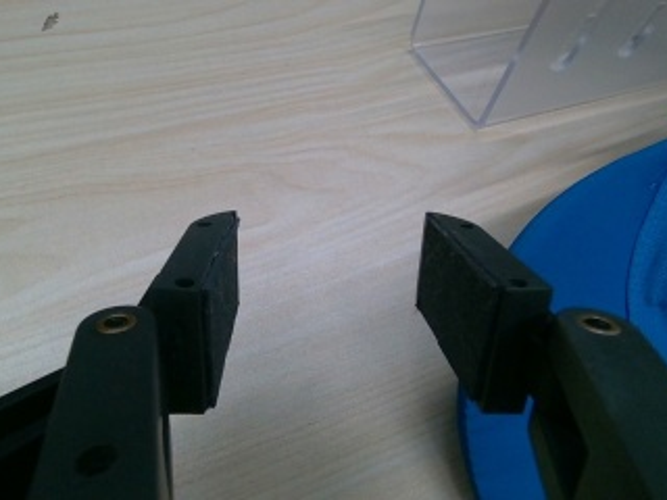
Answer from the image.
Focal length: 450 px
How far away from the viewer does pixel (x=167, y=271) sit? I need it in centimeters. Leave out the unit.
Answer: 8.1
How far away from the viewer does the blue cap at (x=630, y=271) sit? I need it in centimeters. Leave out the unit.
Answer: 14.8
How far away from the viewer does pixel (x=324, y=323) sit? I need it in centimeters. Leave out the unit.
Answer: 14.8
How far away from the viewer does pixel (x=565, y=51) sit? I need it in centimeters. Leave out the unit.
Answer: 18.7
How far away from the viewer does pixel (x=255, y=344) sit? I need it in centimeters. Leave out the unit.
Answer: 14.0
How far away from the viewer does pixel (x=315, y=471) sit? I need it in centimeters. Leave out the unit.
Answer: 12.3
